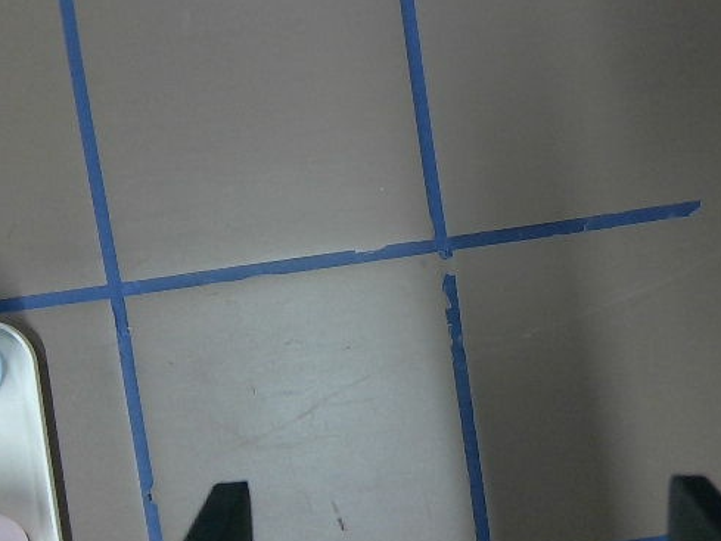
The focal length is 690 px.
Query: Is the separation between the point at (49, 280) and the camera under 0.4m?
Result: no
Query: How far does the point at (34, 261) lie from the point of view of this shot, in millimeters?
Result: 518mm
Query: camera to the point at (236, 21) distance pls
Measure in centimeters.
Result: 48.6cm
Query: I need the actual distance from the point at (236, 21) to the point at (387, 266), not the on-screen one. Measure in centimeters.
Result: 20.2cm
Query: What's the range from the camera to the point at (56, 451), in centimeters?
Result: 53.2cm
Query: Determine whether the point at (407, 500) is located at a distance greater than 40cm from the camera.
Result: yes
